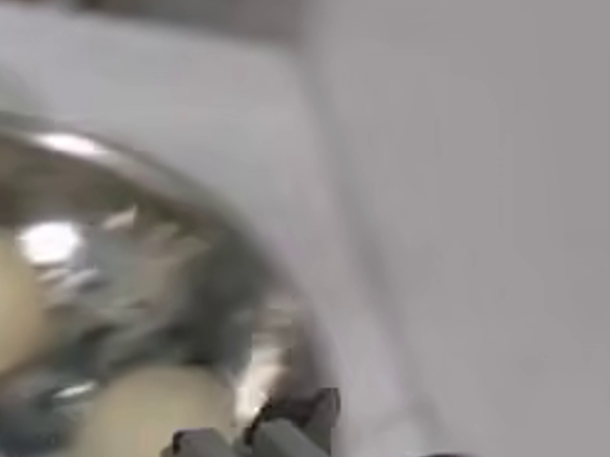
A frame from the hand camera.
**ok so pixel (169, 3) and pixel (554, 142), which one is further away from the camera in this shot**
pixel (169, 3)

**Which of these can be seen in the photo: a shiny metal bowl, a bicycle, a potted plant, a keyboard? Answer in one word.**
Bowl

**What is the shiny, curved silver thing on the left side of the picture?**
A metal bowl or pan

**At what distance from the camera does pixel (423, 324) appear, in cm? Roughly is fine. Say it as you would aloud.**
sixty-six centimetres

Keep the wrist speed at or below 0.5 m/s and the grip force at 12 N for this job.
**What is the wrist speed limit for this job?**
0.5 m/s

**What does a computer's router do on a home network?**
Directs data between networks

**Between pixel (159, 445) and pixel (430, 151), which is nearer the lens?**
pixel (159, 445)

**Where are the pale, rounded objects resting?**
In the shiny metal container

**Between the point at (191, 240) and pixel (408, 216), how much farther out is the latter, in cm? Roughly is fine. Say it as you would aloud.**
twenty-eight centimetres

